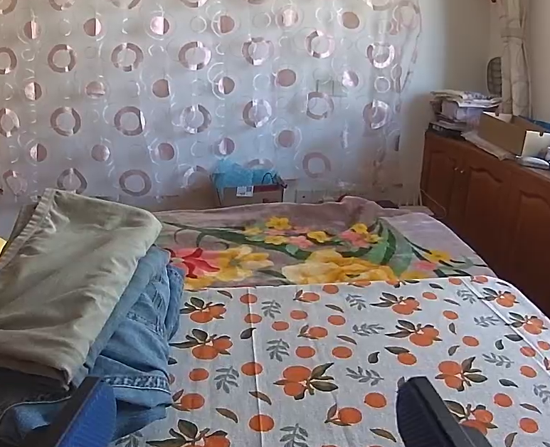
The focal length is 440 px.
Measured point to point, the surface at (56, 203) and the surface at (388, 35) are 2.12m apart.
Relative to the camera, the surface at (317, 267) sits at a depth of 1.18m.
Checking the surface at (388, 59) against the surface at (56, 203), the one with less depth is the surface at (56, 203).
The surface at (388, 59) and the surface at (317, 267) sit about 1.43m from each other.
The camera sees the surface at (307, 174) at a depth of 2.26m.
